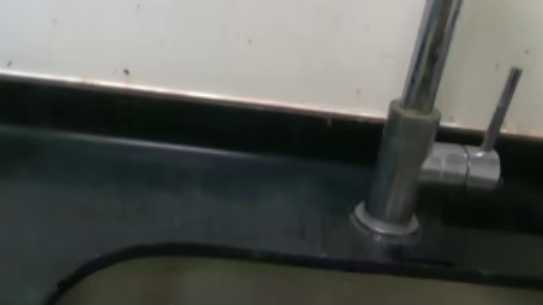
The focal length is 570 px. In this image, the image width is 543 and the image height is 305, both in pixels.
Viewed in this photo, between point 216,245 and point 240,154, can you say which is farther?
point 240,154

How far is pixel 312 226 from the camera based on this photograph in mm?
395

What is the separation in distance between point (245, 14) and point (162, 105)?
0.114m

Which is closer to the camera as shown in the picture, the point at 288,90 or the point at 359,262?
the point at 359,262

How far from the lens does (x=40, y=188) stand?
39.6cm

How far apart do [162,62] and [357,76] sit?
18.4 centimetres

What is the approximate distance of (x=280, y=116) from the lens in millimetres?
494

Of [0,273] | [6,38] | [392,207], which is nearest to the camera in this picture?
[0,273]

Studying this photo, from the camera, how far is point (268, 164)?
456 mm

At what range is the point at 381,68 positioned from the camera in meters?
0.525

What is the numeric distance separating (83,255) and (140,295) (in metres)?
0.050

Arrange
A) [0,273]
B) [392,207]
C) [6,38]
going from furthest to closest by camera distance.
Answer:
[6,38] → [392,207] → [0,273]

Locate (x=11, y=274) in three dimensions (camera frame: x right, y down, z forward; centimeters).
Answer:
(-15.1, 7.1, 32.3)

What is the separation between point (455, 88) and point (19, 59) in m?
0.414

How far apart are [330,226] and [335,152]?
0.112 m

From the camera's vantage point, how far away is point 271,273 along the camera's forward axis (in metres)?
0.344

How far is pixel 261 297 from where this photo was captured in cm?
32.7

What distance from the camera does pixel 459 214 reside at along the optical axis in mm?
442

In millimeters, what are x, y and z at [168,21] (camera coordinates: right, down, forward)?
(-96, -121, 520)

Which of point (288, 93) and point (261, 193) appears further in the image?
point (288, 93)

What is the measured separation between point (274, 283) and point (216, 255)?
0.041 metres

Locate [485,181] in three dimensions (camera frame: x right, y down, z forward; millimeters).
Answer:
(177, 24, 469)

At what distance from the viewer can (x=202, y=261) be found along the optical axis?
0.347 metres
